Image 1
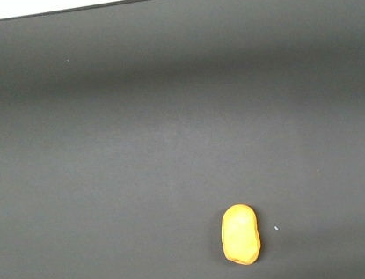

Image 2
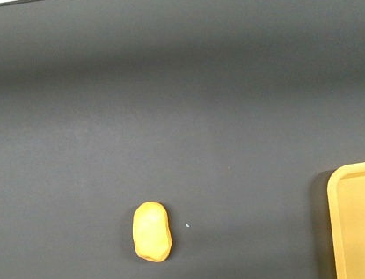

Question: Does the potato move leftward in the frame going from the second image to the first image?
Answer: no

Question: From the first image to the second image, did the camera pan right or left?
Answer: right

